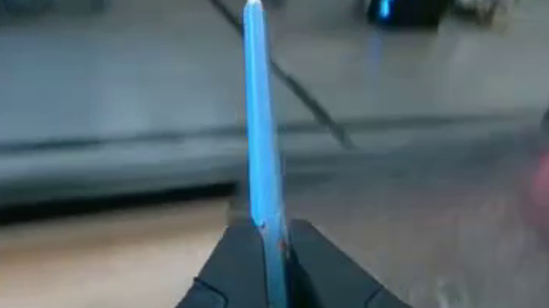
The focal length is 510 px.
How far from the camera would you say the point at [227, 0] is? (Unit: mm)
Its depth is about 3710 mm.
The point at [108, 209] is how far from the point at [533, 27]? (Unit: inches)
~199.1 in
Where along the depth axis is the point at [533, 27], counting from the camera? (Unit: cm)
About 460.6 cm from the camera.
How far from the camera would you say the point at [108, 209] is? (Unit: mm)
Its depth is about 264 mm.
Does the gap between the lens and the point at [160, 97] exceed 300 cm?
no
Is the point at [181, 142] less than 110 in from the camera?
yes
